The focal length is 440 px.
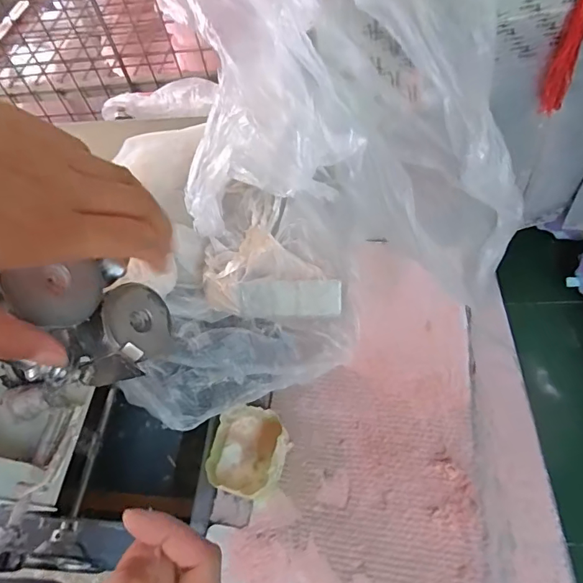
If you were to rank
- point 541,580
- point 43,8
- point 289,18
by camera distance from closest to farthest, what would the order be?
1. point 289,18
2. point 541,580
3. point 43,8

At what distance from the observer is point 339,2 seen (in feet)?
1.270

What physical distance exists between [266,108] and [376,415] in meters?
0.378

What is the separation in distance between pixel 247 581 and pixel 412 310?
1.243 ft

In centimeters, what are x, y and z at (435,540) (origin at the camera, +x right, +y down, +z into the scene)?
(15.3, 26.5, 45.9)

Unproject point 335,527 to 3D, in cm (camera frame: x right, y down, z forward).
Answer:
(4.9, 26.4, 48.2)

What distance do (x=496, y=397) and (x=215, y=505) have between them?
1.222 ft

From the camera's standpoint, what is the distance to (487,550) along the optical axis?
0.451 metres

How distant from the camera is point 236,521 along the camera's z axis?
0.493m

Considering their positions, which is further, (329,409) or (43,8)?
(43,8)

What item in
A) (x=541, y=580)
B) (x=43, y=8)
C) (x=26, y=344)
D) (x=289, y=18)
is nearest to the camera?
(x=26, y=344)

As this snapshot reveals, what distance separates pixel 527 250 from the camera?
0.718 metres

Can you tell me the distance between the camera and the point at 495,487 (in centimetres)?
49.6

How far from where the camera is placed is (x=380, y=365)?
57.0 cm

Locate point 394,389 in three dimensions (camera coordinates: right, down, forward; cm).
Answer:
(13.1, 12.5, 55.2)

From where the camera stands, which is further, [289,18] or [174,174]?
[174,174]

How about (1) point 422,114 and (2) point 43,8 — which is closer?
(1) point 422,114

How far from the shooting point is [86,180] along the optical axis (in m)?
0.209

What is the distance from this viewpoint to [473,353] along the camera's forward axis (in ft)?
1.902

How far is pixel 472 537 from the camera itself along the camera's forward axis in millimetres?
456

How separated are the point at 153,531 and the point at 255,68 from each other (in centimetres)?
33.0

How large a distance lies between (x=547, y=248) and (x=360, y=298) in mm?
333

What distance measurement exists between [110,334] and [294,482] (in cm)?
35.1
